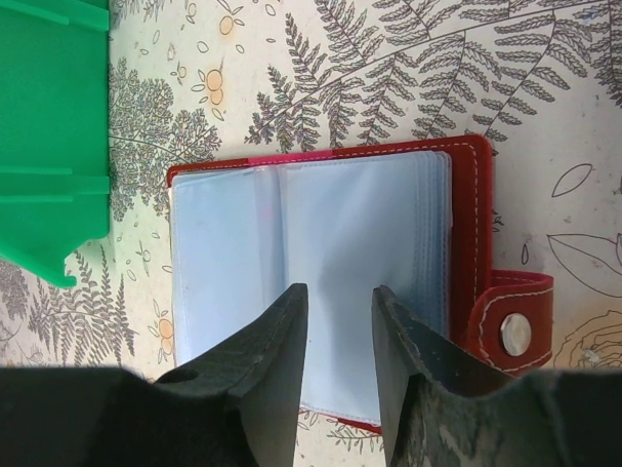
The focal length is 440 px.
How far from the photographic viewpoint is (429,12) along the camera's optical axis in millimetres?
141

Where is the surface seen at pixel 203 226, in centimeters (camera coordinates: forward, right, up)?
(20.0, -4.7, 0.3)

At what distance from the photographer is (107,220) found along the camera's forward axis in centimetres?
27.3

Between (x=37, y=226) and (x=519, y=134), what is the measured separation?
9.27 inches

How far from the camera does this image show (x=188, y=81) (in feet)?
0.721

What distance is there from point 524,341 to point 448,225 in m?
0.042

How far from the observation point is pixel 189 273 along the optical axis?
0.209 meters

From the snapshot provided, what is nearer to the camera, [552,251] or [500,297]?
[500,297]

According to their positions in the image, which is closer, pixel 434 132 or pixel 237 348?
pixel 237 348

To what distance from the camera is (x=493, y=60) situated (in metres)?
0.130

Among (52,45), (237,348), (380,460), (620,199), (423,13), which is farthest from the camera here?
(52,45)

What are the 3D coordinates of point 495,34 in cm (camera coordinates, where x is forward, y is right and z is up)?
(12.9, 5.5, 5.9)

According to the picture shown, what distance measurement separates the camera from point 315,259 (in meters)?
0.163

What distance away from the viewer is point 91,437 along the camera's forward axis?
32 mm

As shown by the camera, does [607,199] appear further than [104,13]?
No

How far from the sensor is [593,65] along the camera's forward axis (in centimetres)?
11.3

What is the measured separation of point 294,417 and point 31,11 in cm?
22.6

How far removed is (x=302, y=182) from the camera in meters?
0.164

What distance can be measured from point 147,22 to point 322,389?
0.670ft

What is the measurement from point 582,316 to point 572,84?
0.064m

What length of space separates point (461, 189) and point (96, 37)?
0.740 feet

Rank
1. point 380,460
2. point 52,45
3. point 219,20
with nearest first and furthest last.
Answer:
point 380,460 < point 219,20 < point 52,45

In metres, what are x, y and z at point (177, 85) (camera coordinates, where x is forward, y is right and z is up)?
(0.225, -0.065, 0.073)
